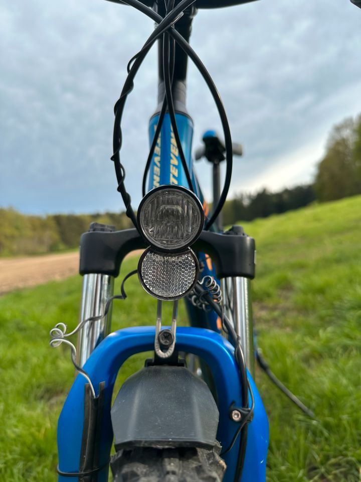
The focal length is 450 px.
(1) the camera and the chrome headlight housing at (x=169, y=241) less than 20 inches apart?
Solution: yes
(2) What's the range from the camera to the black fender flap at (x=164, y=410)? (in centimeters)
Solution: 37.3 centimeters
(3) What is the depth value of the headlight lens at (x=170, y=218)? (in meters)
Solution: 0.401 meters
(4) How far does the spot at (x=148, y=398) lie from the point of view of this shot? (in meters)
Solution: 0.388 meters
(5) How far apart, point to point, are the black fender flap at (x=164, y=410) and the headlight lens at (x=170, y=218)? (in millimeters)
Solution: 164 millimeters
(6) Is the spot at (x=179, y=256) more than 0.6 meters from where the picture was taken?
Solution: no
